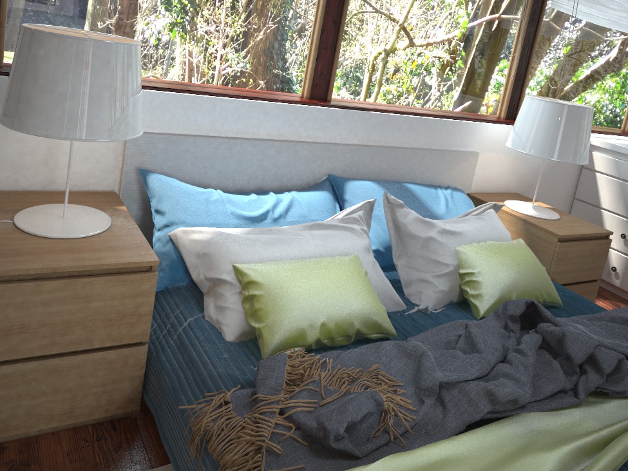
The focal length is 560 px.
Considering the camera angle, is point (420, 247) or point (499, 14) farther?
point (499, 14)

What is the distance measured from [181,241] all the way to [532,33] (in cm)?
242

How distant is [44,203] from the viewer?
6.16 feet

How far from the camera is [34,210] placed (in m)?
1.79

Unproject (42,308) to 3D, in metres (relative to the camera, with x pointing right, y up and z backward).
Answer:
(-0.71, -0.19, -1.53)

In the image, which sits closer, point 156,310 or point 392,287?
point 156,310

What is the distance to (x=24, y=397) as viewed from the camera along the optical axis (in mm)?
1603

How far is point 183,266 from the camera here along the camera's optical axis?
1.96 meters

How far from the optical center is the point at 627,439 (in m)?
1.50

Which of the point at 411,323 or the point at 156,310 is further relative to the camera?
the point at 411,323

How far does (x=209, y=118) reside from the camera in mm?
2210

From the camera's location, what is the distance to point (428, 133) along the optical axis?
9.29 ft

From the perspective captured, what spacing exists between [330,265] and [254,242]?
268mm

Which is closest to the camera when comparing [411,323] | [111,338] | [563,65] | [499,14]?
[111,338]

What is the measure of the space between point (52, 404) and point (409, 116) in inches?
75.3

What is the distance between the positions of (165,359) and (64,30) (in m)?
1.01

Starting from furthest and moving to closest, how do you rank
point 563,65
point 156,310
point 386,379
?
point 563,65, point 156,310, point 386,379

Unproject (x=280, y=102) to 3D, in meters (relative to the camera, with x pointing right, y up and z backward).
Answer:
(-0.14, 0.57, -2.36)

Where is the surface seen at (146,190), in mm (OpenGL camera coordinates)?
(-605, 163, -2035)

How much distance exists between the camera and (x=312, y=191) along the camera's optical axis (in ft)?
7.88

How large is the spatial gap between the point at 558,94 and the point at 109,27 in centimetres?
274

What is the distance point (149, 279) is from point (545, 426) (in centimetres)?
111

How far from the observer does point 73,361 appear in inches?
64.3
